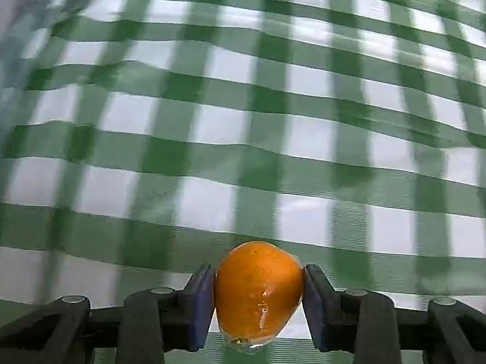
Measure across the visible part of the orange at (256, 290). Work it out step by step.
Real size ≈ 3.6 cm
Edge pixels: (244, 341), (269, 243)
Size in pixels = √((269 - 244)² + (341 - 243)²) = 101 px
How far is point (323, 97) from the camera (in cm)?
29.3
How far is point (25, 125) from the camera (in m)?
0.235
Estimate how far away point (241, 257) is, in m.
0.142
